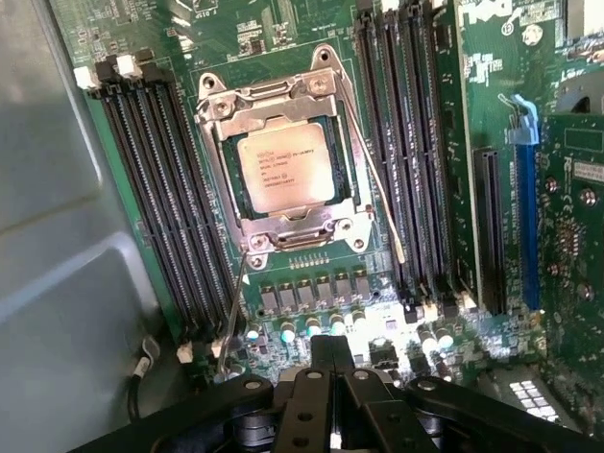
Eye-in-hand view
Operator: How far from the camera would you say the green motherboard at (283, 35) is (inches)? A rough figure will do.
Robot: Approximately 7 in
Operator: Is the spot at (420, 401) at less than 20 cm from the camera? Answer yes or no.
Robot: Yes
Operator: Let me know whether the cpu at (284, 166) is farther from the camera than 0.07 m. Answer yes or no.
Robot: Yes
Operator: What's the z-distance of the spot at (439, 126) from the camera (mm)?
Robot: Approximately 178 mm
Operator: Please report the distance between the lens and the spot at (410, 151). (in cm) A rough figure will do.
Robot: Approximately 18 cm
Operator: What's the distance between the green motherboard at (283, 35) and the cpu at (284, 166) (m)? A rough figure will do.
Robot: Approximately 0.06 m
